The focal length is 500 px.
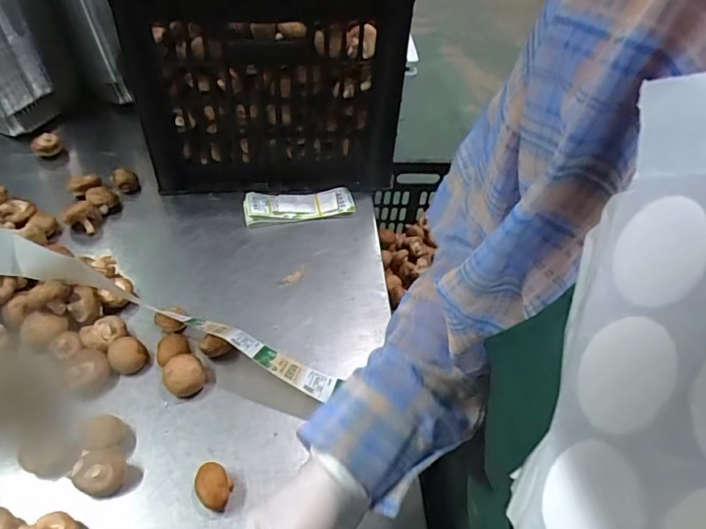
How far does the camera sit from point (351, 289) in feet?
2.19

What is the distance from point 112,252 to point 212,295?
0.515ft

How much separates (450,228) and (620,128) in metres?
0.19

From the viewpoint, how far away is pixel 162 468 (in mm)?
494

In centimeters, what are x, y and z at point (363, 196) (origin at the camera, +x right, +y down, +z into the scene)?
(1.5, -11.0, 80.3)

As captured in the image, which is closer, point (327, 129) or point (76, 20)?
point (327, 129)

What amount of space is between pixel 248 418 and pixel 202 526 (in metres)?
0.11

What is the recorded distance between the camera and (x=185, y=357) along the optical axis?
537 mm

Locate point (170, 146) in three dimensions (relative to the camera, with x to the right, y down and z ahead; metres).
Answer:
(-0.267, -0.172, 0.705)

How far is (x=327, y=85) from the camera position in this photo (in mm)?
683

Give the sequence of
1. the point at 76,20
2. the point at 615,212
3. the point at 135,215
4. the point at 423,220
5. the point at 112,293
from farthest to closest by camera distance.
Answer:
the point at 423,220 > the point at 76,20 > the point at 135,215 > the point at 112,293 > the point at 615,212

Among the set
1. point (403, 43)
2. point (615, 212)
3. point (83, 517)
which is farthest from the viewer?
point (403, 43)

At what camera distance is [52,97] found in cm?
79.7

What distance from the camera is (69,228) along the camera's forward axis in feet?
2.23

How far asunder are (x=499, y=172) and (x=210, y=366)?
42.3 centimetres

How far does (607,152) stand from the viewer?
0.675 ft

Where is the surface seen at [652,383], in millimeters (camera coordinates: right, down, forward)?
(58, 23, 101)

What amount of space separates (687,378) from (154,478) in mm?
509

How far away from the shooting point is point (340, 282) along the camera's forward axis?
671 millimetres

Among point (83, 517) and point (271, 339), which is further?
point (271, 339)

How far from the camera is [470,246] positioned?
1.212 ft

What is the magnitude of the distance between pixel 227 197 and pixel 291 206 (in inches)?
4.25

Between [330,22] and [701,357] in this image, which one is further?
[330,22]
